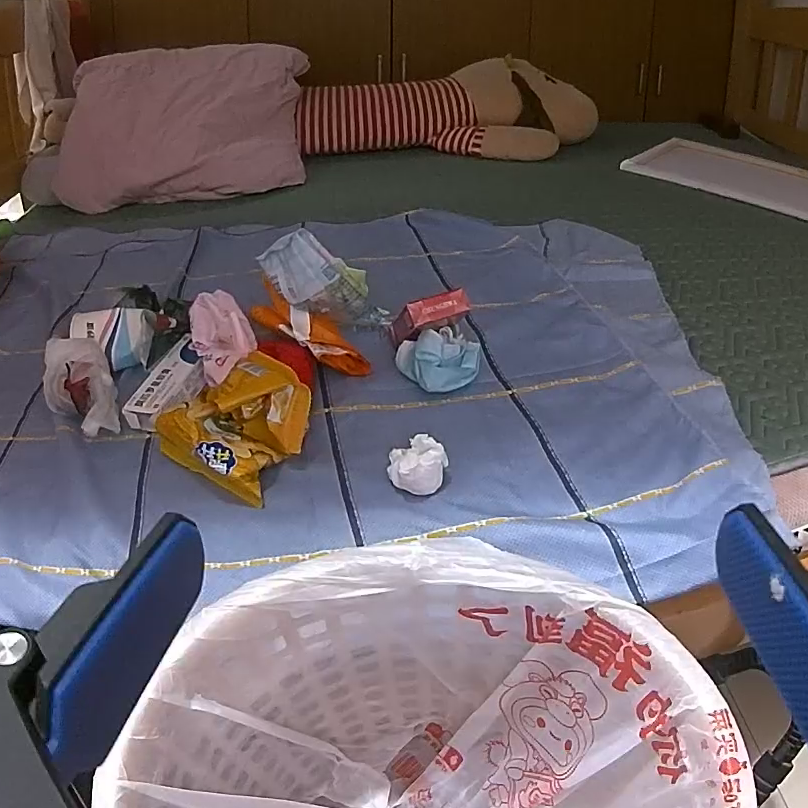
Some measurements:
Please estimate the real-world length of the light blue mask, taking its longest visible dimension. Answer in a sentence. The estimated length of the light blue mask is 8.1 centimeters.
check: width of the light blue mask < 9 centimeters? yes
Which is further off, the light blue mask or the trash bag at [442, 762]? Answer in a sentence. Between the light blue mask and the trash bag at [442, 762], the greater distance from the camera belongs to the light blue mask.
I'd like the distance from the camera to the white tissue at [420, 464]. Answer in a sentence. From the viewpoint of this photo, the white tissue at [420, 464] is 44.0 centimeters away.
